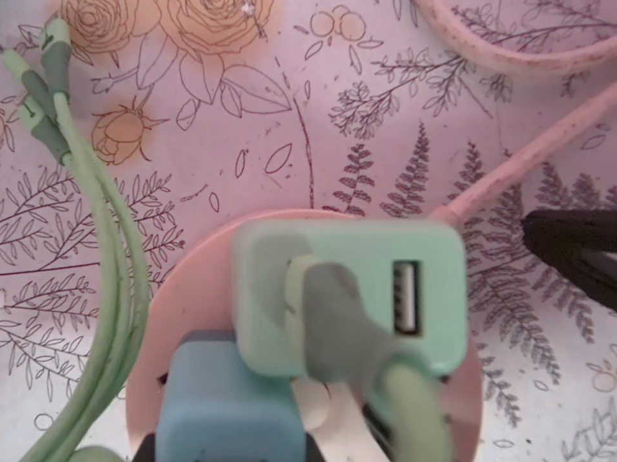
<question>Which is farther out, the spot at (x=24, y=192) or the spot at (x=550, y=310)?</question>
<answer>the spot at (x=550, y=310)</answer>
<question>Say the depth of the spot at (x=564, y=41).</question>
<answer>162 millimeters</answer>
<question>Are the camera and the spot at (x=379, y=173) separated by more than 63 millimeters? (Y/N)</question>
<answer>Y</answer>
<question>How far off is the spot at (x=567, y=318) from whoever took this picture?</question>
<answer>167 millimeters</answer>
